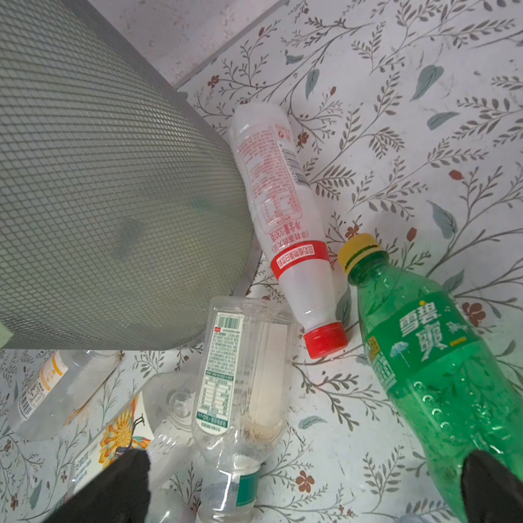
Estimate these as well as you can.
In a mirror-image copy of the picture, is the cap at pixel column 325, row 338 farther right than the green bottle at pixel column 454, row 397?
yes

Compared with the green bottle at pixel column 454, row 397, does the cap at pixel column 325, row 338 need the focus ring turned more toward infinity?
yes

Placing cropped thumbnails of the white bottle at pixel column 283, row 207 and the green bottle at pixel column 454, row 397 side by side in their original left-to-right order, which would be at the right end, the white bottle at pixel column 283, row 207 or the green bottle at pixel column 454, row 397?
the green bottle

